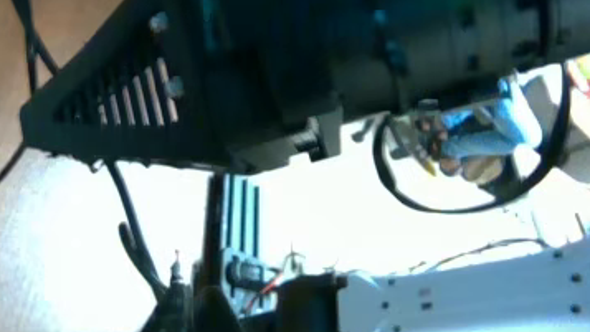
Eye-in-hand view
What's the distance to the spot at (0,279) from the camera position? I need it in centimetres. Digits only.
40.1
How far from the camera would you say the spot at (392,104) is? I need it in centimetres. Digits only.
15.4
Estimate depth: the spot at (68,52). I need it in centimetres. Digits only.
53.2
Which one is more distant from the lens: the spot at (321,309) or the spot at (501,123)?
spot at (501,123)
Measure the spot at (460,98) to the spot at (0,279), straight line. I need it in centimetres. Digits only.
38.5
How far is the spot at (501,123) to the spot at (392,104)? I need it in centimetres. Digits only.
240.6
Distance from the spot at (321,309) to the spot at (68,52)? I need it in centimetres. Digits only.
35.9
